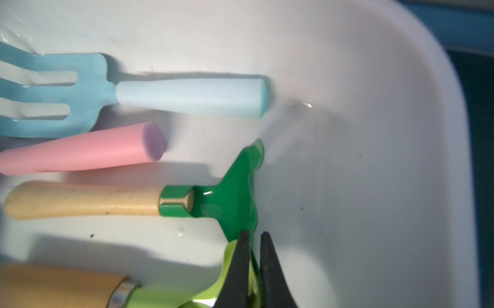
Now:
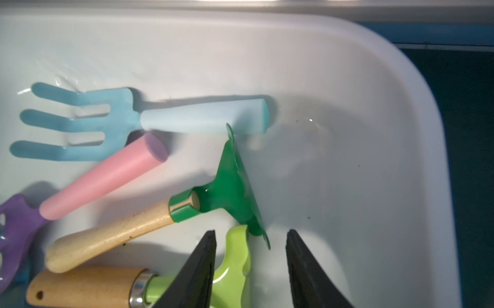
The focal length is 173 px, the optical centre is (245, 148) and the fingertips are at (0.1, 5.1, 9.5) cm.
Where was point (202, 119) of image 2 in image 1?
[191, 97]
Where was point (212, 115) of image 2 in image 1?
[203, 94]
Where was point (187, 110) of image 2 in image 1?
[173, 85]
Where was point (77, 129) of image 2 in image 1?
[33, 99]
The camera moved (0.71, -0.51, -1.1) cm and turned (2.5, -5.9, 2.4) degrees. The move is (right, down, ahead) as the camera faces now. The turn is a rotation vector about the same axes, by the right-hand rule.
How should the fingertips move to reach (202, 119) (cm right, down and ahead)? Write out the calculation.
Match in image 1: (191, 97)
Lens distortion: small, but non-square pixels can throw off triangulation
Depth ≈ 13.2 cm
Right of the camera = (x - centre x) × depth / focal length = (202 - 245) × 13.2 / 173 = -3.3 cm
Down from the camera = (y - centre y) × depth / focal length = (119 - 148) × 13.2 / 173 = -2.2 cm
Offset = (right, down, depth) - fingertips = (-3.3, -2.2, 13.2) - (0.1, 5.1, 9.5) = (-3.4, -7.3, 3.7) cm
Between the fingers? no
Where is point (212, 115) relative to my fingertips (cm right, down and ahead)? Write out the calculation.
Match in image 1: (203, 94)
Lens distortion: small
Corrected for the turn = (203, 94) rotated by (-2.5, 5.9, -2.4) degrees = (220, 105)
Parallax in y = 105 - 115 = -10 px
Pixels from centre = 105 - 148 = -43 px
Depth = (focal length × move down - pixels from centre × move ahead) / parallax = (173 × (-0.51) - (-43) × (-1.1)) / (-10) = (-88.23 - 47.3) / (-10) = -135.53 / (-10) = 13.6 cm
Right of the camera ≈ -2.6 cm
Down from the camera ≈ -2.4 cm
Offset = (right, down, depth) - fingertips = (-2.6, -2.4, 13.6) - (0.1, 5.1, 9.5) = (-2.7, -7.5, 4.1) cm
Between the fingers? no
